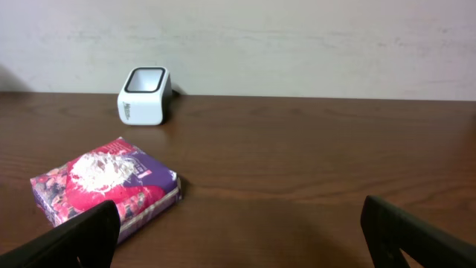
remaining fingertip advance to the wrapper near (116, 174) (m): 0.151
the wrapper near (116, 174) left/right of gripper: left
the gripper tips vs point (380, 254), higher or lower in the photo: higher
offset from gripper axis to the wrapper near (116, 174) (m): left by 0.134, then down by 0.082
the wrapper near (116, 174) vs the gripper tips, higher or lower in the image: higher
